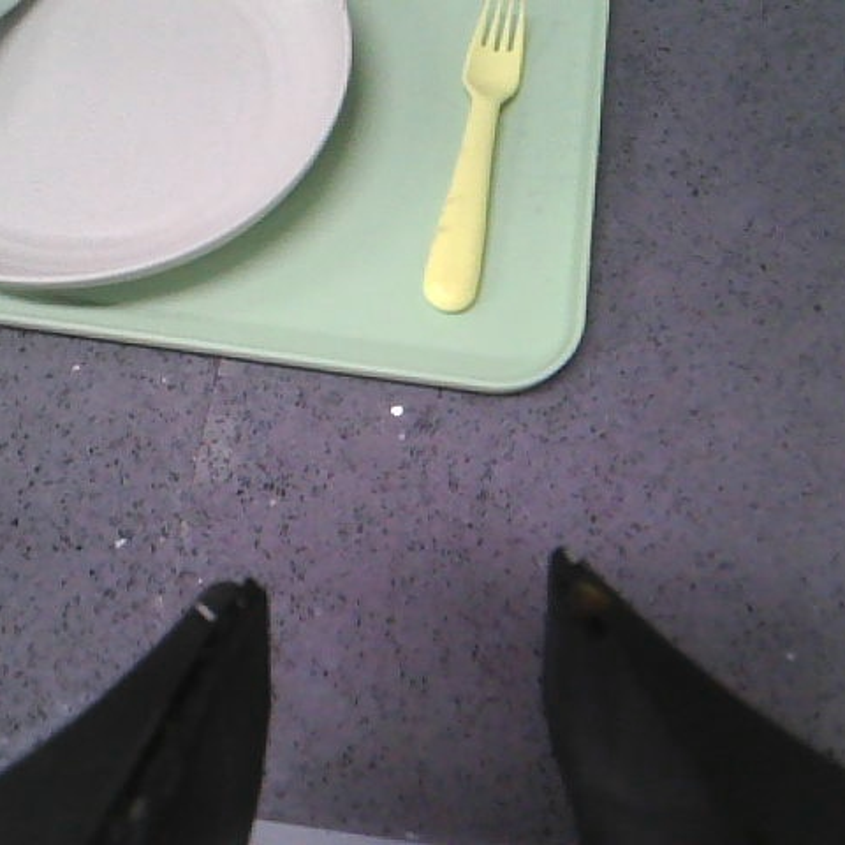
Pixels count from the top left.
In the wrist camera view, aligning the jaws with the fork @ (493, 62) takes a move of 4.4cm right and 7.6cm up.
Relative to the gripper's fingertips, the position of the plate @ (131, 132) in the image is higher.
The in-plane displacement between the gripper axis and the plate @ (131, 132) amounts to 11.6cm left and 4.7cm up.
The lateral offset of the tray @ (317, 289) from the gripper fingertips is 3.2cm left.
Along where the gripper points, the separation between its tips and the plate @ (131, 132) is 29.8cm.
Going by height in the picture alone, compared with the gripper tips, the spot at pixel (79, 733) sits lower.
